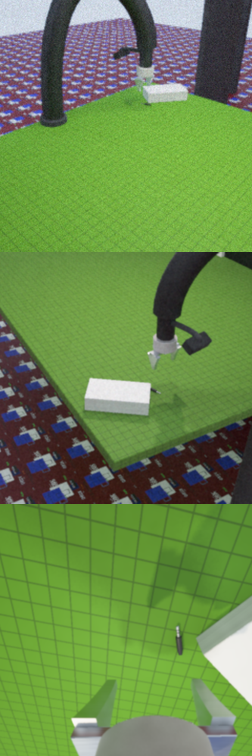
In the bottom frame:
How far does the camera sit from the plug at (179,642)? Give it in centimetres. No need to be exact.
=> 18
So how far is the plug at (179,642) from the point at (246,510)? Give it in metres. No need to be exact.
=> 0.13
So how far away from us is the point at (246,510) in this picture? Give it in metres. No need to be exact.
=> 0.13
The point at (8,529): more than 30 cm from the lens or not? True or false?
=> false
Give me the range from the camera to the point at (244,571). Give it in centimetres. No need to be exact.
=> 14
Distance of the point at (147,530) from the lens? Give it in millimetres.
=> 150
